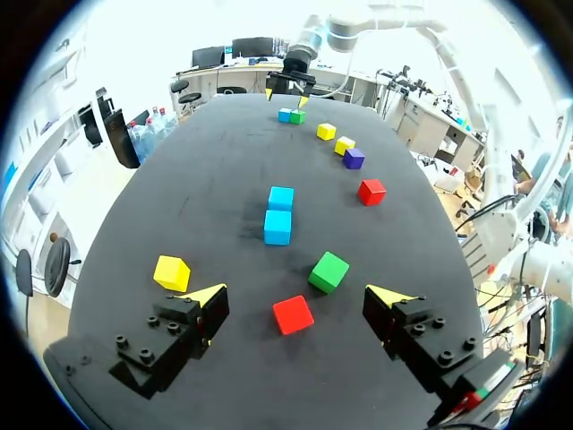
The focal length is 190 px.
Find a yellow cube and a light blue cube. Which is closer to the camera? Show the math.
Yellow cube: pixel (172, 273), depth ≈ 16.0 cm
Light blue cube: pixel (277, 219), depth ≈ 21.8 cm
Comparison: 16.0 < 21.8
Closer to the camera: yellow cube
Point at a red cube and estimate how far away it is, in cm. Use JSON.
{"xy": [293, 315], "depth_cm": 15.3}
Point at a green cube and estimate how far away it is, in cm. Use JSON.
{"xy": [331, 269], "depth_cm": 18.6}
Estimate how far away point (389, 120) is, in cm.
198.3
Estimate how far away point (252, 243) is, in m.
0.23
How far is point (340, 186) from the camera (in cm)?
31.2
